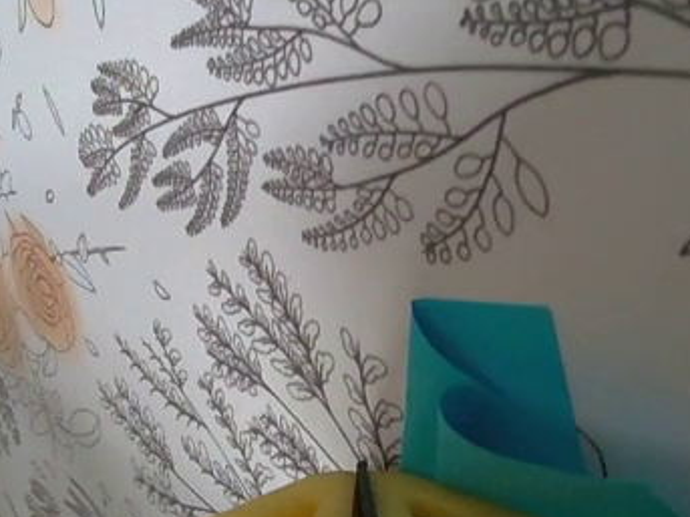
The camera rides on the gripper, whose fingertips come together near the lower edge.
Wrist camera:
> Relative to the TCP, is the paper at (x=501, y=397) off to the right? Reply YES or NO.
YES
